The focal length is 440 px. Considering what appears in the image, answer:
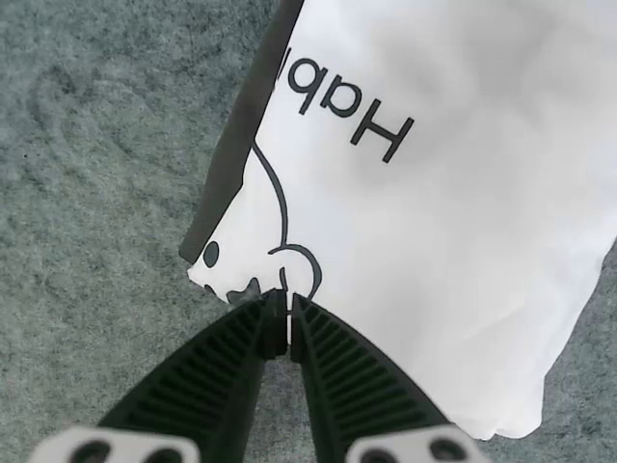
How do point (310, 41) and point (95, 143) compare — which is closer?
point (310, 41)

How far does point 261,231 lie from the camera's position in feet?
0.57

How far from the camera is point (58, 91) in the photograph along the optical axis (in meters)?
0.21

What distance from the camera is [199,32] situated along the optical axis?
202 mm

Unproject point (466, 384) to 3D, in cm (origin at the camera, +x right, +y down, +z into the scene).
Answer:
(5.6, 5.4, 15.3)

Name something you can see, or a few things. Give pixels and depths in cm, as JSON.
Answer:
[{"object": "white shirt", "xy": [434, 222], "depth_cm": 16.2}]

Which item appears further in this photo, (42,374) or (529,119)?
(42,374)

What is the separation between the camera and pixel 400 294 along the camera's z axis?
0.17 m

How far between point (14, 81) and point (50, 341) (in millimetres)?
139

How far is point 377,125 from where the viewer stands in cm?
15.9

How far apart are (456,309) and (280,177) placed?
8.0 cm

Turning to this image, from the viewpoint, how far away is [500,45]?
0.483 feet

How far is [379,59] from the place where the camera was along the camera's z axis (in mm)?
154

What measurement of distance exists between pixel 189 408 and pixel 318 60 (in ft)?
0.40

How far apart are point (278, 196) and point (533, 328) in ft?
0.33

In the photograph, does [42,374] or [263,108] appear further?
[42,374]

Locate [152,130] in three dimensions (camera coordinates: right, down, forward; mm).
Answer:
(-75, -48, 215)

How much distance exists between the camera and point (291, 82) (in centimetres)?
16.1
